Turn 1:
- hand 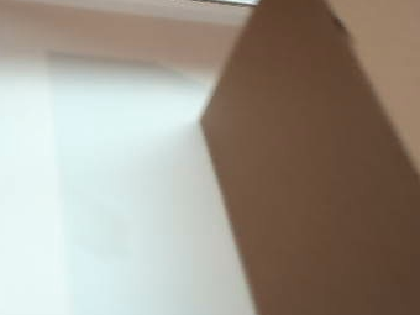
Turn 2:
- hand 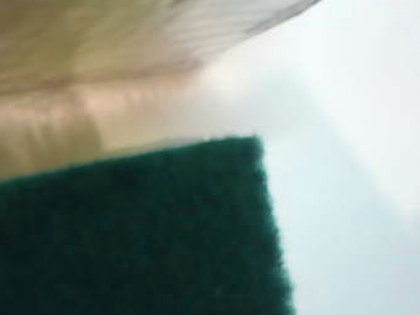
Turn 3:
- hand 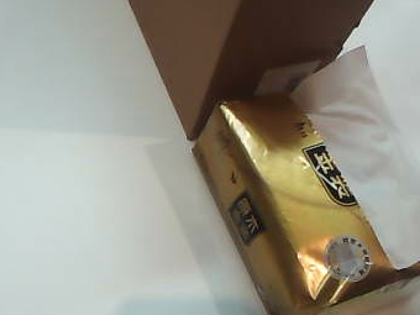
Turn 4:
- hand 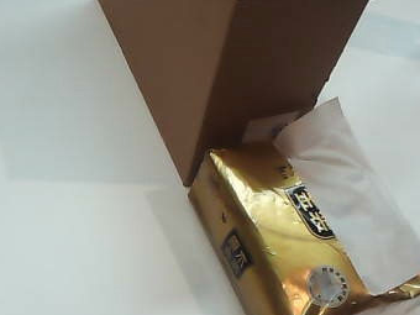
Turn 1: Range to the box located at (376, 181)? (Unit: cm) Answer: 27.6 cm
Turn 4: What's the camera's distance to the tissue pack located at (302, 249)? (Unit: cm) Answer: 33.8 cm
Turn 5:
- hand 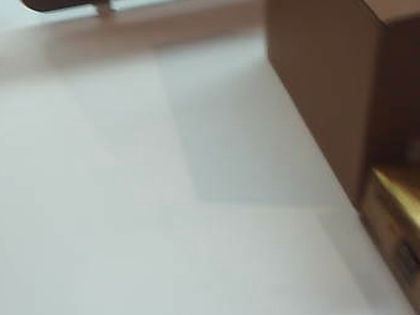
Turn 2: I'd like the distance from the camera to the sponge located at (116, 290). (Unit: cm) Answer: 8.7 cm
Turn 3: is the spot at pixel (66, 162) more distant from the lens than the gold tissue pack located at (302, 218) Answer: yes
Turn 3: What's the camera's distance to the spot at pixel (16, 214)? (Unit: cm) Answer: 32.6 cm
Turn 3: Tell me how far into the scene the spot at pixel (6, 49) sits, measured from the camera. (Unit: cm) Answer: 38.8 cm
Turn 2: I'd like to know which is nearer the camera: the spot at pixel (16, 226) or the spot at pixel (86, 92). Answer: the spot at pixel (16, 226)
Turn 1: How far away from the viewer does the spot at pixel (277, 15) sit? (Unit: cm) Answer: 35.9 cm
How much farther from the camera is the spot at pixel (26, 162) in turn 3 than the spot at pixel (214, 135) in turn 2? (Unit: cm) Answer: 19.9 cm
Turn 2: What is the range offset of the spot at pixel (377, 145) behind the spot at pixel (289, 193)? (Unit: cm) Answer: 3.4 cm
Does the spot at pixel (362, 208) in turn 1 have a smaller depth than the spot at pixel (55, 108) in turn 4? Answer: yes
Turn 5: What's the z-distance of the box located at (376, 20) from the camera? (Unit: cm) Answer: 36.2 cm
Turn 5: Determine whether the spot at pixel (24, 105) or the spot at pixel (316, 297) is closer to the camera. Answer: the spot at pixel (316, 297)
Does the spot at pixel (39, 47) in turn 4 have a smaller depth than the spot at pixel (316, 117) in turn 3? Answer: no
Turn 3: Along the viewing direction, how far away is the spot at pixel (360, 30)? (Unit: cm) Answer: 49.6 cm
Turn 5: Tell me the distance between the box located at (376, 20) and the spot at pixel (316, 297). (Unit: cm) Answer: 19.7 cm
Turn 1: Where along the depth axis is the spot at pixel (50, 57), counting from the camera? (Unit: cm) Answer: 45.7 cm
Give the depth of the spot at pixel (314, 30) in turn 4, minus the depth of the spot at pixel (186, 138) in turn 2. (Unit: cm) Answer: 19.6 cm
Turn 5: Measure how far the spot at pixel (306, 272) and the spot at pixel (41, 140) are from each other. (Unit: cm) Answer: 29.0 cm
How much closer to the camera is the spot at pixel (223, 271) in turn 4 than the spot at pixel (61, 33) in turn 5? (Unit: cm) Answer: 31.3 cm
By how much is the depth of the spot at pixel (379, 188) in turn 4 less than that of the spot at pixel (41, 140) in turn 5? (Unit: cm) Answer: 16.3 cm
